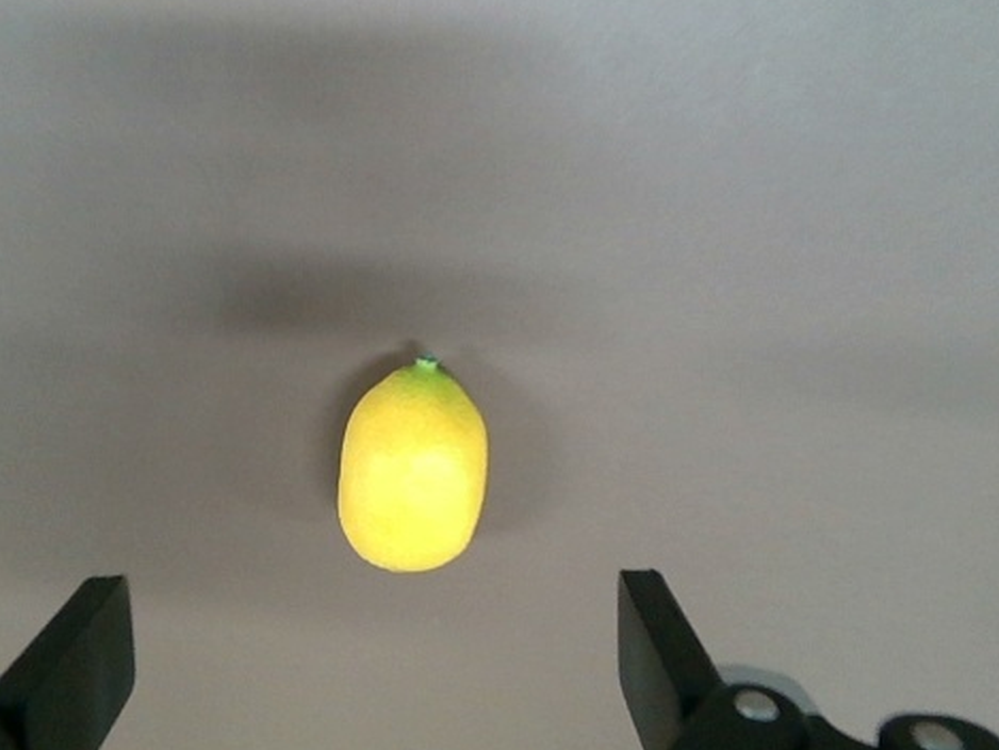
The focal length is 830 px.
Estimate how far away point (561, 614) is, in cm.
39.2
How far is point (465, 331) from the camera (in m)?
0.35
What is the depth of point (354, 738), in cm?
42.6
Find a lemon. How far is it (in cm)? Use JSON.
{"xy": [412, 467], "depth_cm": 31.3}
